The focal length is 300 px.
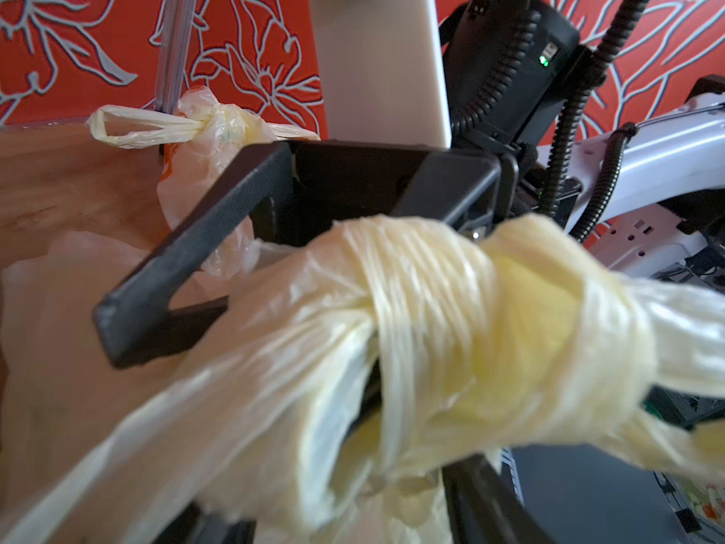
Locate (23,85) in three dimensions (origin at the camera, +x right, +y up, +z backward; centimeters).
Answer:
(-49.1, 25.2, -41.3)

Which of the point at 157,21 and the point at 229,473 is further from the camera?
the point at 157,21

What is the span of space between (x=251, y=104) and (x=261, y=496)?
74.1 cm

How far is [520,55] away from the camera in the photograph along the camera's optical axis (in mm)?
141

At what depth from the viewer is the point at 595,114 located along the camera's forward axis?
54.0cm

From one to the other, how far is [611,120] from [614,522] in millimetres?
598

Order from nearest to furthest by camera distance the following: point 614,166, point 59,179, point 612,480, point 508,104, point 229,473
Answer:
point 229,473
point 508,104
point 614,166
point 59,179
point 612,480

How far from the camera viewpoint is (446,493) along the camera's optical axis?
0.079 m

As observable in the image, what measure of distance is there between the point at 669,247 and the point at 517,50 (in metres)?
0.274

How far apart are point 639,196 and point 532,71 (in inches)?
6.01

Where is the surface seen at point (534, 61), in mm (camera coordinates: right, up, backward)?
(81, 94, -145)

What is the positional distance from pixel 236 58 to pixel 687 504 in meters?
1.190

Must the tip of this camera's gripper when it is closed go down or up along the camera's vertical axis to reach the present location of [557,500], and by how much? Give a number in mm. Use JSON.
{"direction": "down", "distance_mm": 254}

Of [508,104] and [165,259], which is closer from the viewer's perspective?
[165,259]

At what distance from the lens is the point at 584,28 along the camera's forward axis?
1.595 ft

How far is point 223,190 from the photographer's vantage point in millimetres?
94

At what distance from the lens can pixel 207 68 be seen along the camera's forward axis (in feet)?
2.070

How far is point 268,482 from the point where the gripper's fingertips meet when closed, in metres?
0.046

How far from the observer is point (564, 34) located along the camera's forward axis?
14.1 cm

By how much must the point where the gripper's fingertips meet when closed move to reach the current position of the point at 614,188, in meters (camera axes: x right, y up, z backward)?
(0.168, 0.099, -0.108)

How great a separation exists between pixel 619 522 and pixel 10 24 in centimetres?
107.2

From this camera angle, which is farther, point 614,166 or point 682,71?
point 682,71

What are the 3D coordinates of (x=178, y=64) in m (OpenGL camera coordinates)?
(-0.394, 0.415, -0.623)

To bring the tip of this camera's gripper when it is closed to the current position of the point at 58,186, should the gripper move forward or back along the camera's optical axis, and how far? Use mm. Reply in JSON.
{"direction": "forward", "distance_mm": 279}

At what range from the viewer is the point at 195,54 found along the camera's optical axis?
622mm

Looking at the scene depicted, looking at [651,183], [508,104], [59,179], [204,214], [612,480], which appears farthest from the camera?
[612,480]

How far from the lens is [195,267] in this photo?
83mm
